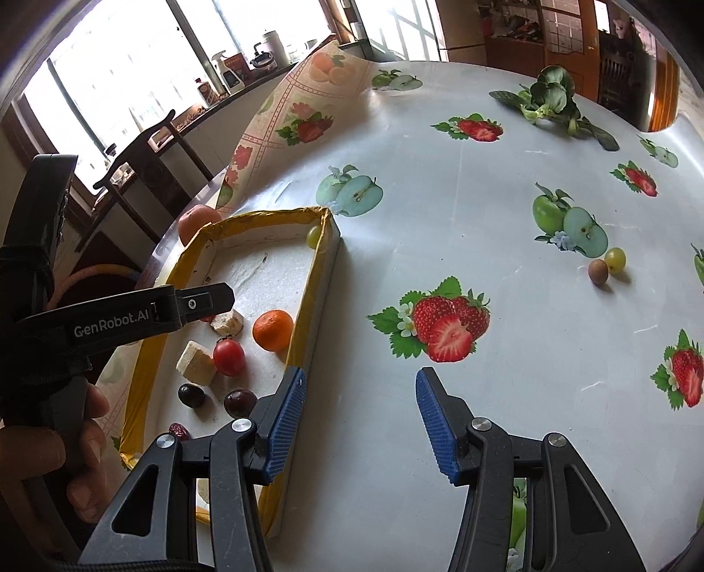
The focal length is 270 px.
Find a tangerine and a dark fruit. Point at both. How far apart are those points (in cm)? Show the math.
Tangerine: at (272, 330), depth ≈ 20.5 cm
Dark fruit: at (192, 396), depth ≈ 20.5 cm
Offset across the image ≈ 10.8 cm
Depth offset = 20.5 - 20.5 = 0.0 cm
Straight-line distance = sqrt(offset across the image^2 + depth offset^2) = sqrt(10.8^2 + 0.0^2) = 10.8 cm
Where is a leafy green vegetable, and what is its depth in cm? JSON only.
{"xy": [533, 104], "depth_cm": 26.2}
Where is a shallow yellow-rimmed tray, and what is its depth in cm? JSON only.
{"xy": [260, 253], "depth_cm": 29.8}
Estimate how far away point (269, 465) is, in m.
0.06
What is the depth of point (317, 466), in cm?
16.7
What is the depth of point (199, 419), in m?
0.21
